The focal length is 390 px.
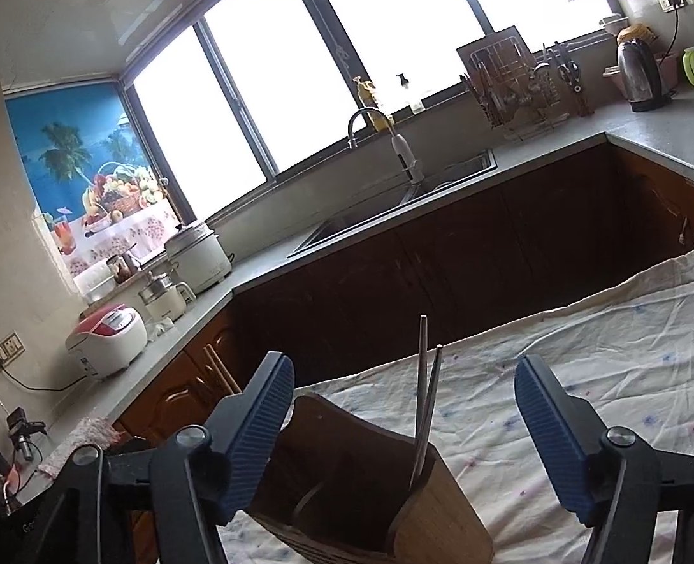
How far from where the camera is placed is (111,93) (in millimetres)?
1960

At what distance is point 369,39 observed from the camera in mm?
1621

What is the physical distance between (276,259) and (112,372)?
0.803 meters

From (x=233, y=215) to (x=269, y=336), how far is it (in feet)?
2.796

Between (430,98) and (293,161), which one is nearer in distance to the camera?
(430,98)

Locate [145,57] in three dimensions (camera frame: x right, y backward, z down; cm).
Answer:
(-131.9, -192.8, -135.2)

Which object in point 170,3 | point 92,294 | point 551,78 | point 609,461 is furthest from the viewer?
point 170,3

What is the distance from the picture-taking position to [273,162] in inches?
81.30

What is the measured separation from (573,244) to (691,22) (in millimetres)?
943

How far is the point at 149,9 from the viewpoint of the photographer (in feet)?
5.132

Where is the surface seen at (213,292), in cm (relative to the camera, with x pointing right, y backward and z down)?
(-58.7, -165.9, 5.3)

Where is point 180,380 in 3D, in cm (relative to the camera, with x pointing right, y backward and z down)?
(-55.4, -118.5, 32.5)

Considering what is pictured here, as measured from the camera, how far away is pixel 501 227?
3.638 ft

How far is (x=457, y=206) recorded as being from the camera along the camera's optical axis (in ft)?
3.670

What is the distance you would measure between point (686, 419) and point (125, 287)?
192.4 cm

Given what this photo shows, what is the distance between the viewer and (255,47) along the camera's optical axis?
5.918ft

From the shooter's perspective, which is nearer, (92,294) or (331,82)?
(92,294)

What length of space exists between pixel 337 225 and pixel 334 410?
1.429 metres

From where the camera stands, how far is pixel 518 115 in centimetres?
129.0

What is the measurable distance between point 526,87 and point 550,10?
0.578 metres

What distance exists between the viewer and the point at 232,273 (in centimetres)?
186.7

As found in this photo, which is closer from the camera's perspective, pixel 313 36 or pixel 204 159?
pixel 313 36

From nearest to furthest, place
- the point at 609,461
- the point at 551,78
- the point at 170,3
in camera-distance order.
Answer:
the point at 609,461 → the point at 551,78 → the point at 170,3
